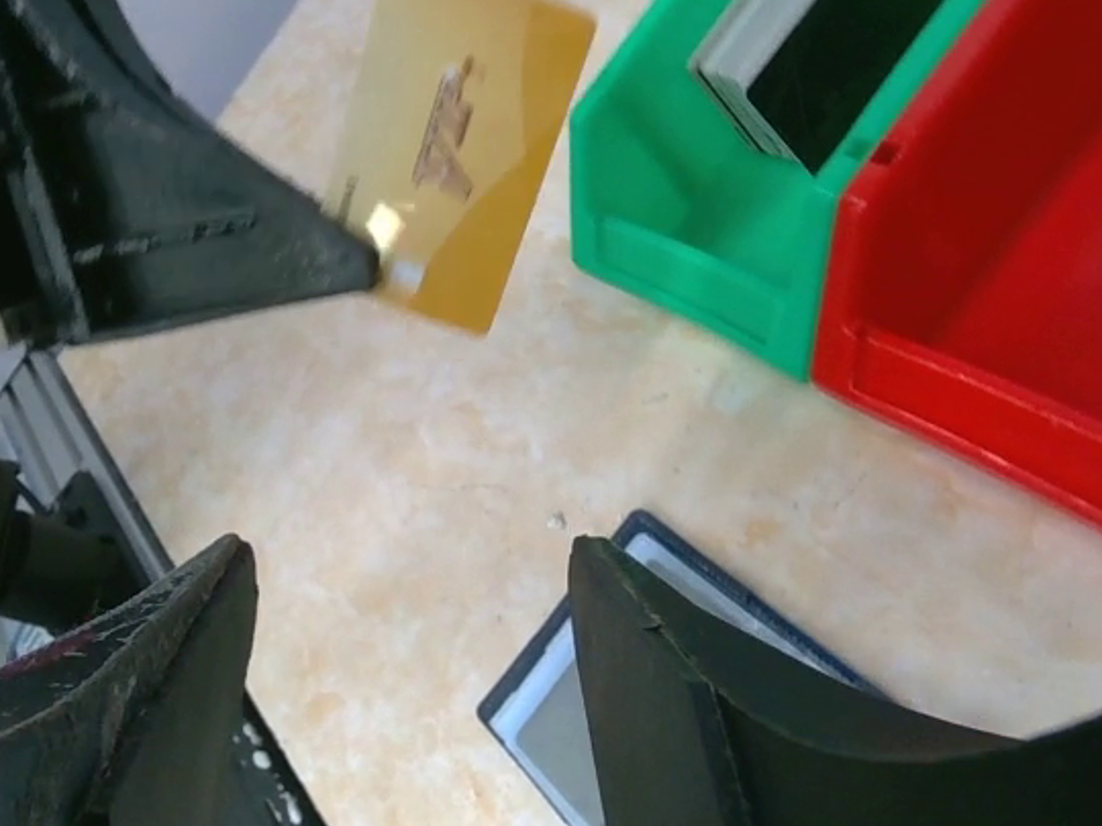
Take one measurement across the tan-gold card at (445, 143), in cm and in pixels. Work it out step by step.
Real size ≈ 5.2 cm
Edges: (350, 111), (543, 176)
Size in the image = √((543 − 350)² + (176 − 111)²) = 204 px
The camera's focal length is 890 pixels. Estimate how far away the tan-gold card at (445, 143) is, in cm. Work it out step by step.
Depth = focal length × real size ÷ size in the image = 890 × 5.2 ÷ 204 = 22.7 cm
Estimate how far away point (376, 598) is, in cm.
41.2
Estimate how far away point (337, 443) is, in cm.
47.0
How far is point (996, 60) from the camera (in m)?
0.240
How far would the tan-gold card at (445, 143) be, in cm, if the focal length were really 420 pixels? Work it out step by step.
Depth = focal length × real size ÷ size in the image = 420 × 5.2 ÷ 204 = 10.7 cm
